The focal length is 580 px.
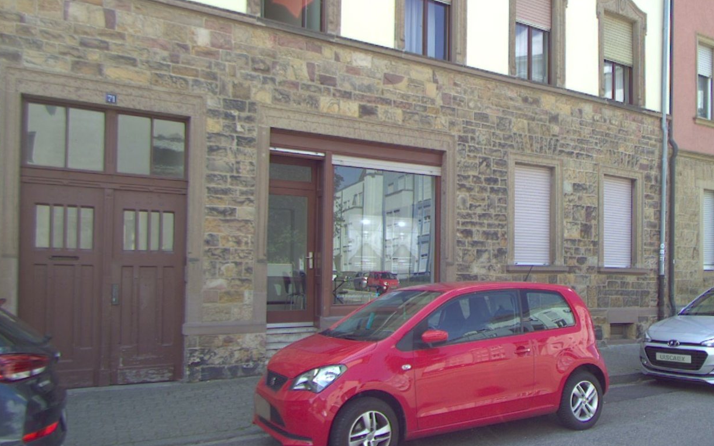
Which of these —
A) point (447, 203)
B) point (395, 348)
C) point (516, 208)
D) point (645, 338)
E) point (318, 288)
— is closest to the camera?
point (395, 348)

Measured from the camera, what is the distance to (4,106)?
23.7 feet

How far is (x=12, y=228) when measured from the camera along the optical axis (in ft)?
23.8

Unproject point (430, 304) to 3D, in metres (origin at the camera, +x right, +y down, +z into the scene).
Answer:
(0.65, 0.69, 5.00)

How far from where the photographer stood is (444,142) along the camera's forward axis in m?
9.69

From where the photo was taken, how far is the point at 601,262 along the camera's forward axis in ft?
37.2

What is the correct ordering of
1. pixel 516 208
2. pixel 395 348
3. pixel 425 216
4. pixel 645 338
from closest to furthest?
pixel 395 348, pixel 645 338, pixel 516 208, pixel 425 216

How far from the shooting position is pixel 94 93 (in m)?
7.66

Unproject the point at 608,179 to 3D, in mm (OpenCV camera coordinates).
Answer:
(5245, -886, 11566)

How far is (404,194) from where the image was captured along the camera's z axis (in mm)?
12069

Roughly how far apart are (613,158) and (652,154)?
4.17 feet

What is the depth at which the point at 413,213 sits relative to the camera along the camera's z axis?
11.6m

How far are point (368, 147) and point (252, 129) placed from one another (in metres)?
1.85

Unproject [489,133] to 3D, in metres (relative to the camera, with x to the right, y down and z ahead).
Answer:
(2.36, -1.53, 10.13)

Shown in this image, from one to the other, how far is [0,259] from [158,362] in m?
2.11

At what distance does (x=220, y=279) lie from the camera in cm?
803

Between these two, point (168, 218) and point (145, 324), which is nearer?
point (145, 324)

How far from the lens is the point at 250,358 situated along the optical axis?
8.12 metres

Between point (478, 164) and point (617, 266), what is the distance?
390cm

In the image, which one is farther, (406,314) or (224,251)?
(224,251)

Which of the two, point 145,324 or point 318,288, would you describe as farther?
point 318,288

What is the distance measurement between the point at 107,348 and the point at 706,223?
41.8ft

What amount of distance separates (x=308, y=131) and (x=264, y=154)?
75 centimetres
